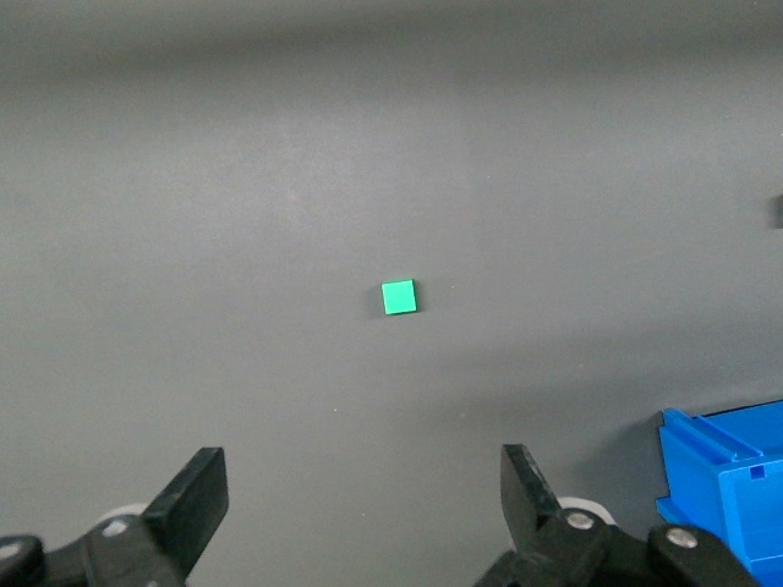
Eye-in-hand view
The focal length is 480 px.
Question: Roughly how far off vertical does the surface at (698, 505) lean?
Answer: 4 deg

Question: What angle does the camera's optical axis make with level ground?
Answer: 84 deg

